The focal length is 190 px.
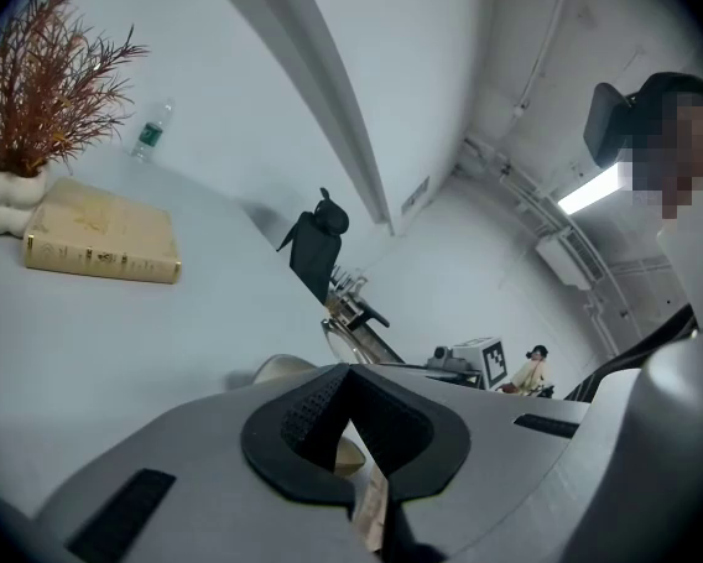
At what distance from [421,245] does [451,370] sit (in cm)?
290.6

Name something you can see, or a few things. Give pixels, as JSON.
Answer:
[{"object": "dried plant", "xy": [31, 77]}, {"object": "book", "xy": [104, 233]}, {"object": "water bottle", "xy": [152, 130]}]

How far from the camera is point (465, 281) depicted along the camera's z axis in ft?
8.781

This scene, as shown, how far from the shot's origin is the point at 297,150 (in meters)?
0.809

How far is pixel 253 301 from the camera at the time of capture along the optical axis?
36.5cm

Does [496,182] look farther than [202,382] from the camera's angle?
Yes

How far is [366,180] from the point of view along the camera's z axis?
146.1 centimetres

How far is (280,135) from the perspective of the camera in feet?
2.221

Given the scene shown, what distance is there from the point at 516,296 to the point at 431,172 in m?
2.317

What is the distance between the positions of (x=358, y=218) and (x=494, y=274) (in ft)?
7.649

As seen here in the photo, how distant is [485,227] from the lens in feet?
8.433

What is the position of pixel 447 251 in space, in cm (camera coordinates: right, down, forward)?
(151.4, -45.9, 275.5)

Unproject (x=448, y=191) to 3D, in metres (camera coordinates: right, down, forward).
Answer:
(1.629, -1.491, 2.733)

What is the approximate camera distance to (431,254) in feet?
9.277

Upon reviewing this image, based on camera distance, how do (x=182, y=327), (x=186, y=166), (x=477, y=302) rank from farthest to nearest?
1. (x=477, y=302)
2. (x=186, y=166)
3. (x=182, y=327)

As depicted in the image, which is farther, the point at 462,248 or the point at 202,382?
the point at 462,248

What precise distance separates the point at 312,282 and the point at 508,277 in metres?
3.053

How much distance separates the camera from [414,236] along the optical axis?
9.520 ft
